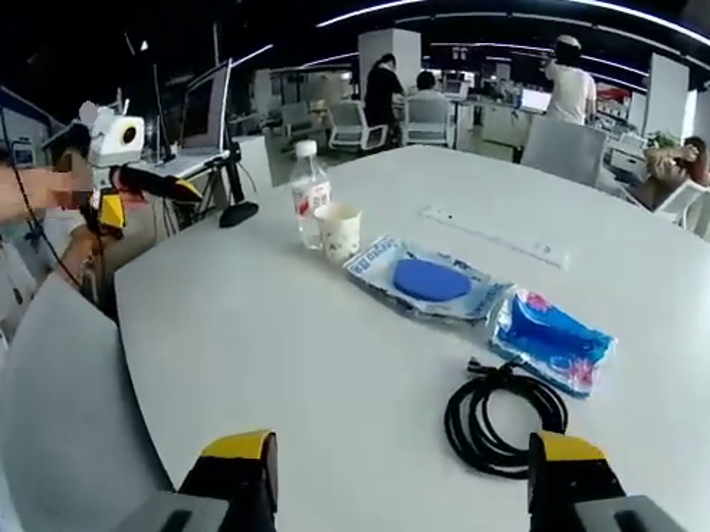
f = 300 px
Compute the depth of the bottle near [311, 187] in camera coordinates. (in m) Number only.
0.416
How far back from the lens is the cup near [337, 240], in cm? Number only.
41.2
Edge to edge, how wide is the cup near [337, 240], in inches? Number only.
2.3
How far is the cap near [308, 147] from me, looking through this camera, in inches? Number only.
15.3
